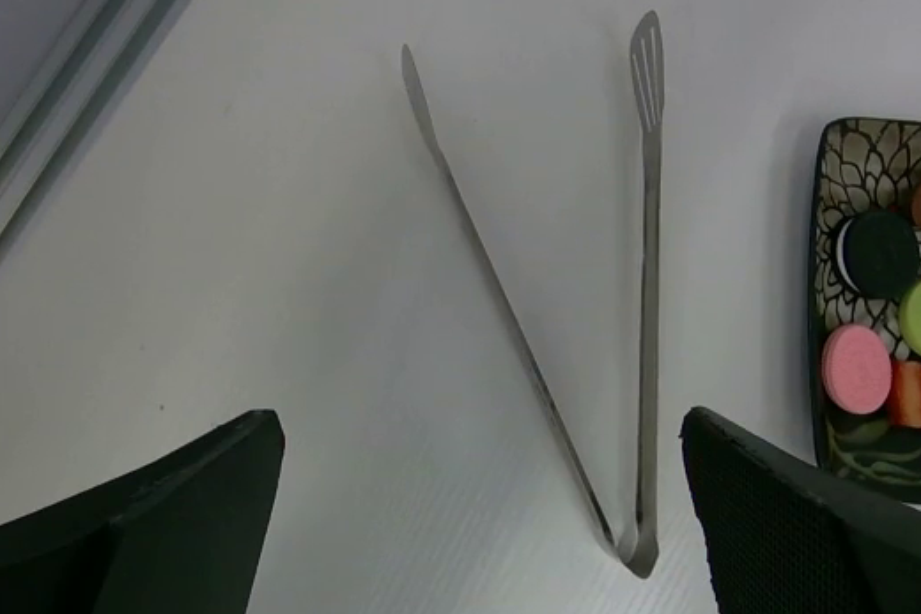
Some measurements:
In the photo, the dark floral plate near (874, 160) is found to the right of the gripper.
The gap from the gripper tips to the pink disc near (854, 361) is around 26.9 centimetres.
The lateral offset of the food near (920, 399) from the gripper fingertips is 22.5 centimetres to the right.
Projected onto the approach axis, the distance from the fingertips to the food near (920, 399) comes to 12.1 centimetres.
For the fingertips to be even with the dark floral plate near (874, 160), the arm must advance 21.6 centimetres.
